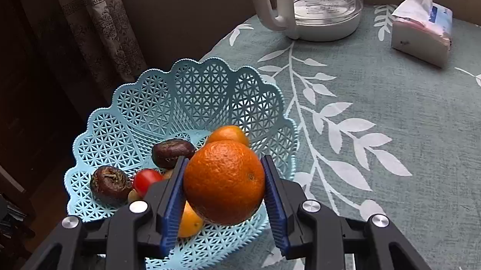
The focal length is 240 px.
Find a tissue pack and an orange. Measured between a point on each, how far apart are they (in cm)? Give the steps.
Tissue pack: at (412, 20), depth ≈ 23.1 cm
Orange: at (223, 174), depth ≈ 9.2 cm
Difference across the image ≈ 29.4 cm
Depth difference = 23.1 − 9.2 = 13.9 cm
Total distance = √(difference across the image² + depth difference²) = √(29.4² + 13.9²) = 32.5 cm
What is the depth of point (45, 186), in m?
1.260
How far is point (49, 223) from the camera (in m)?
1.011
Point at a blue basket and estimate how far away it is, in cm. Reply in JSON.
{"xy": [185, 102], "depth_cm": 26.9}
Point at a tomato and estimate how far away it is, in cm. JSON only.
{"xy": [145, 178], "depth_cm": 17.8}
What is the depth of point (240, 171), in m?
0.094
